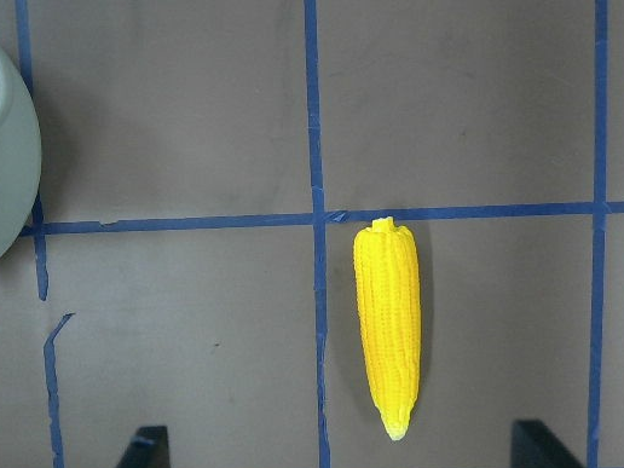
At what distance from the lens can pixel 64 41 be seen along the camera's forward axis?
45.1cm

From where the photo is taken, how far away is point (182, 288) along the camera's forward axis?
0.474 metres

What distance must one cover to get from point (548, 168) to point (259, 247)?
0.803 ft

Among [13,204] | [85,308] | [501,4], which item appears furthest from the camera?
[85,308]

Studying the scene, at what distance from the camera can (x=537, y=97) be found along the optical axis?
0.455 m

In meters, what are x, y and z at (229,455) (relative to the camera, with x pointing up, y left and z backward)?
(-0.194, 0.073, -0.491)

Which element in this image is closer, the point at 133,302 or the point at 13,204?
the point at 13,204

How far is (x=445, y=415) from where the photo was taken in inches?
19.17

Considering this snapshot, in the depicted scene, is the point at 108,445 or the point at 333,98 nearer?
the point at 333,98

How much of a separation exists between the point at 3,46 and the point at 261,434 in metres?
0.392

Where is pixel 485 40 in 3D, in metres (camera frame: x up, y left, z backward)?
(0.154, -0.138, -0.450)

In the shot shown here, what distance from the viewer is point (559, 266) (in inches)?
18.56

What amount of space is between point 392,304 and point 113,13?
1.055 feet

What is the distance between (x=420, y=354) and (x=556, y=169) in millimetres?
189

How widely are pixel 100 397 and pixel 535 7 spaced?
48.3cm

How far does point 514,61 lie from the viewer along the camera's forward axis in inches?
17.79

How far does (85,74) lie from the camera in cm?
45.4

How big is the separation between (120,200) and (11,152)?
98mm

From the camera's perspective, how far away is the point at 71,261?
471 mm

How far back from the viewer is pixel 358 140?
46.0 cm

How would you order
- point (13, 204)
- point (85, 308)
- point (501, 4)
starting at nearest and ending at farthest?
point (13, 204)
point (501, 4)
point (85, 308)

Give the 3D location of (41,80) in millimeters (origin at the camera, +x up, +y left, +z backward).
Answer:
(126, 222, -454)
